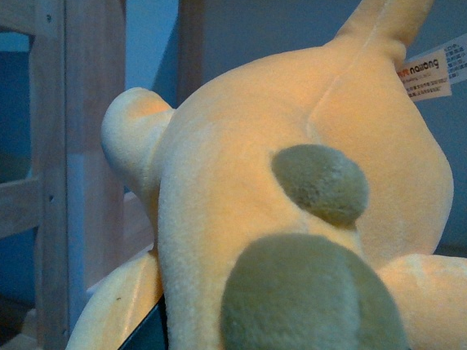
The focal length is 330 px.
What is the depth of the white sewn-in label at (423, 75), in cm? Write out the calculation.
True span ≈ 2.1 cm
Edges: (420, 58), (428, 98)
Span in pixels = √((428 − 420)² + (98 − 58)²) = 41 px
Depth = focal length × true span / span in pixels = 330 × 2.1 / 41 = 16.9 cm
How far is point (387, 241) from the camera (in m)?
0.11
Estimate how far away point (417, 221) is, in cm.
11.3
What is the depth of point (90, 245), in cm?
30.4
